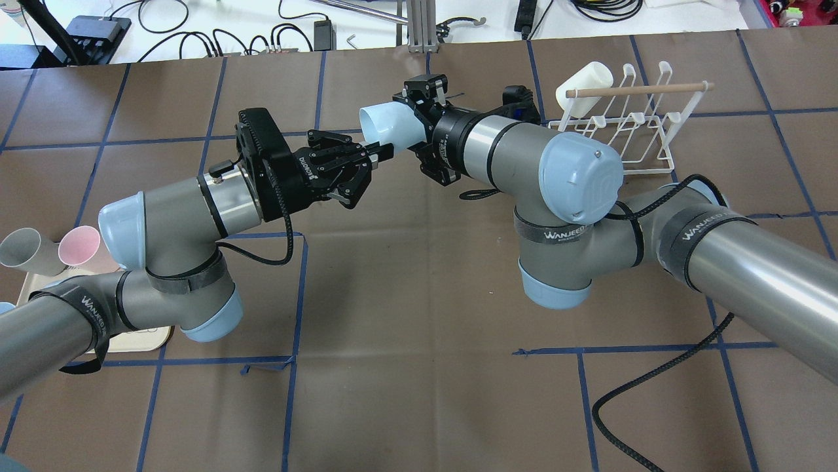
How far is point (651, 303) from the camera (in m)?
0.802
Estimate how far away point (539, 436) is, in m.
0.723
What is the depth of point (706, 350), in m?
0.769
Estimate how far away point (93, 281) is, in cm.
53.3
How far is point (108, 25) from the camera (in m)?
1.243
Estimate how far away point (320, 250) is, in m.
0.877
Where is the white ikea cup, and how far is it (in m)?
(592, 75), 0.817 m
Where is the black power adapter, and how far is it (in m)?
(325, 35), 1.202 m
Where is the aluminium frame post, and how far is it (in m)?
(421, 14), 0.971 m
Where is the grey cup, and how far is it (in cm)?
(23, 248), 85.9 cm
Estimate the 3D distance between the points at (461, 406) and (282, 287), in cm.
38.6
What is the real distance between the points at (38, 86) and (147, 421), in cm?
87.5
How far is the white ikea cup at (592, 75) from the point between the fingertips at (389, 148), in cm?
44.3
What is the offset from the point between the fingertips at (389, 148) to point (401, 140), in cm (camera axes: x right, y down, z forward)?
1.6, -1.1, 0.5
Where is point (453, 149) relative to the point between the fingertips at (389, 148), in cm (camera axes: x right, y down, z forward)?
7.8, 1.9, -9.5
